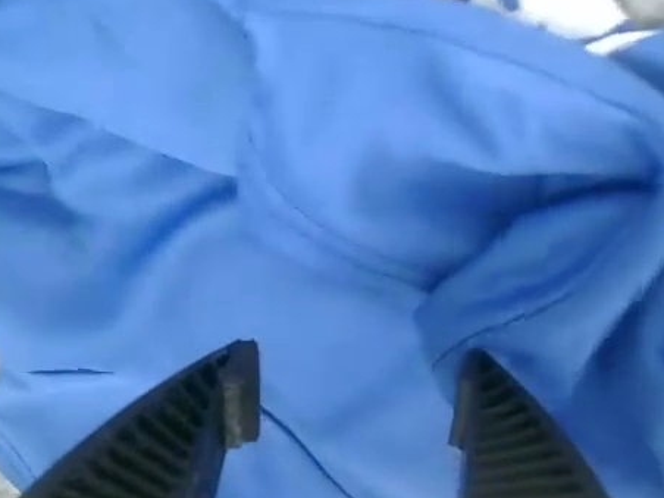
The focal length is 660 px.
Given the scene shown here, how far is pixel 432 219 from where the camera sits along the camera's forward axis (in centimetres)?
14.1

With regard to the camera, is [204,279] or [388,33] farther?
[204,279]

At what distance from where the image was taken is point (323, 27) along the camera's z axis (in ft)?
0.420

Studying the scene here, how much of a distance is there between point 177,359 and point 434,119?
0.276ft

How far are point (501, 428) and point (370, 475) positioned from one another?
7.8cm

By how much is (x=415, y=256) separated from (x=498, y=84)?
0.131 ft

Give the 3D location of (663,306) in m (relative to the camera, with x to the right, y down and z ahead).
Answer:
(0.066, 0.011, 0.136)

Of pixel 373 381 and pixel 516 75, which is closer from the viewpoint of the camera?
pixel 516 75

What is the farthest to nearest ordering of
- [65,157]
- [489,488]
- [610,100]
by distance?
[65,157] > [610,100] > [489,488]

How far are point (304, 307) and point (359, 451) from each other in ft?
0.144

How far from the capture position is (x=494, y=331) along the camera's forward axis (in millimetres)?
138

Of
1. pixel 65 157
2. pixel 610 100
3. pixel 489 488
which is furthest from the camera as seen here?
pixel 65 157

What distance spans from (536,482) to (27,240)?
0.388 ft

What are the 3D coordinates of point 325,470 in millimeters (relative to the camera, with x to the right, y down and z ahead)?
(-2, 60, 179)

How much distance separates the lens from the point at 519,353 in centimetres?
13.7

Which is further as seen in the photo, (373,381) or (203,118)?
(373,381)

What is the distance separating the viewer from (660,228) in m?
0.127

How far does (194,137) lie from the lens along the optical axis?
14.0 centimetres

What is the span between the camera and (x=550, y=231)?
0.134 meters

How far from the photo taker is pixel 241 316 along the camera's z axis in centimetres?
15.8

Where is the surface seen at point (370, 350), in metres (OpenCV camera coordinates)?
(0.009, 0.025, 0.160)

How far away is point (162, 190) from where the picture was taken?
0.487ft

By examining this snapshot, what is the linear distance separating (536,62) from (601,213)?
32 millimetres
